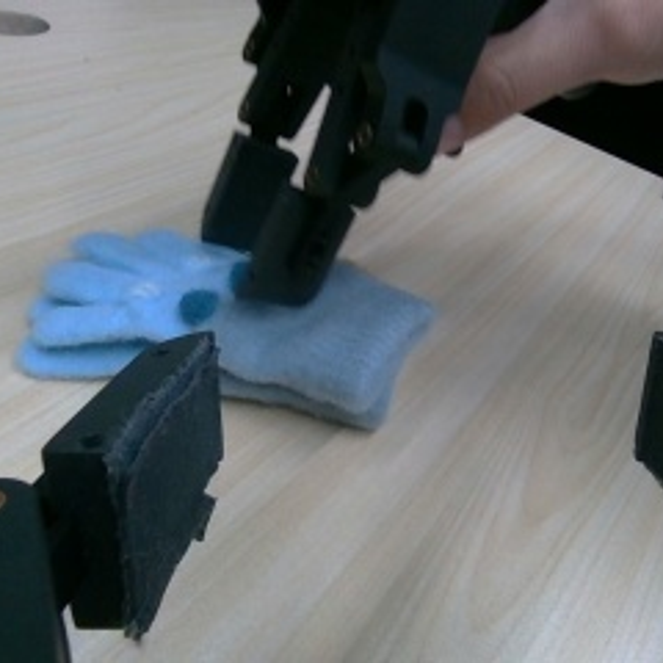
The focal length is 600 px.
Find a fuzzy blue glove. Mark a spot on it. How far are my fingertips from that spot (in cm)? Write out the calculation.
Where the fingertips would meet: pixel (429, 371), depth ≈ 11.4 cm
Fuzzy blue glove: pixel (139, 291), depth ≈ 20.6 cm
Ahead = object depth - fingertip depth = 20.6 - 11.4 = 9.2 cm
Right of the fingertips ≈ -9.2 cm
Down from the fingertips ≈ -2.1 cm
Straight-line distance = sqrt(ahead^2 + right^2 + down^2) = sqrt(9.2^2 + (-9.2)^2 + (-2.1)^2) = 13.2 cm
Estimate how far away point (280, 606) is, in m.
0.157
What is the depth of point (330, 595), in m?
0.162
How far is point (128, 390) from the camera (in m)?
0.079
